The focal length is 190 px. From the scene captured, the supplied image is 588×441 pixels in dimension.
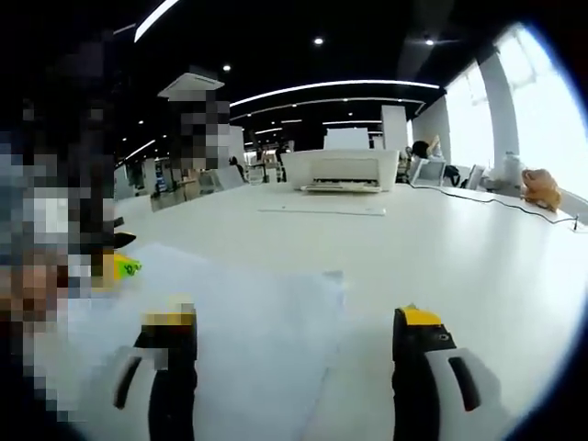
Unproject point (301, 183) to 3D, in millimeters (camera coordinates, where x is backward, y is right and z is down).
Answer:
(-750, 28, -157)

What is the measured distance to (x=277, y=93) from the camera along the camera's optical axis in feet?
11.874

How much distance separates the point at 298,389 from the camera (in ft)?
0.253

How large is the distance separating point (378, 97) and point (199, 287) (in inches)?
219.46

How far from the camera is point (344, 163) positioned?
656 millimetres

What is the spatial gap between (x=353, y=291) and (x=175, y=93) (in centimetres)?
382.9

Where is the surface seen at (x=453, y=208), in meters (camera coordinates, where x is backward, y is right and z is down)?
(-0.388, 0.424, -0.041)

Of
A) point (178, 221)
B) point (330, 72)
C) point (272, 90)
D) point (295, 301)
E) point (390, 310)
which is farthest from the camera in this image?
point (272, 90)

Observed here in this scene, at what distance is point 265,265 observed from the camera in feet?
0.717

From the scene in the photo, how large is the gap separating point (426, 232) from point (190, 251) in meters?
0.376

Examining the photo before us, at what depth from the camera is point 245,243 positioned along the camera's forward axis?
0.284 metres

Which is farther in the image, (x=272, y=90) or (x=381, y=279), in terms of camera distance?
(x=272, y=90)

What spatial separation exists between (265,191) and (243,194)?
0.097 m

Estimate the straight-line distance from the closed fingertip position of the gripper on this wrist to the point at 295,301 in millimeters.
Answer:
30

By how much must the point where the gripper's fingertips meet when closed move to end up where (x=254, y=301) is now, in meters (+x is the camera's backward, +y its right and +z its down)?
(-0.028, -0.046, 0.013)

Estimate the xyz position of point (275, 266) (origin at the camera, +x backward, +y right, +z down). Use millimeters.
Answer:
(-214, -22, 49)

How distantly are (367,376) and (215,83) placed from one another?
145.85 inches

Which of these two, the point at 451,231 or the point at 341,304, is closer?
the point at 341,304

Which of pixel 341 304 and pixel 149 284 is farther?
pixel 149 284

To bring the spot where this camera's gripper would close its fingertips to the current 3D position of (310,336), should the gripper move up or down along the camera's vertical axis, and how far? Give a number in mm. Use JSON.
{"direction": "down", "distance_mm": 22}

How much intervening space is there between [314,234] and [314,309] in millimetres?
165

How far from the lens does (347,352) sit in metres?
0.100

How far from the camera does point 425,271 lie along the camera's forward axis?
0.169 m

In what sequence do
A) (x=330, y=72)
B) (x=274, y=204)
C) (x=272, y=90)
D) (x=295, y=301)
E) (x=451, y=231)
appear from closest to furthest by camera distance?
(x=295, y=301)
(x=451, y=231)
(x=274, y=204)
(x=330, y=72)
(x=272, y=90)

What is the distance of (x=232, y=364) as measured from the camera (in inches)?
3.67

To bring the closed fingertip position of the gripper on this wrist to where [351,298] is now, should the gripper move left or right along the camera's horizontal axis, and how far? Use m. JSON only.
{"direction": "right", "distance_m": 0.037}

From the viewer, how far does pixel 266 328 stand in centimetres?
12.5
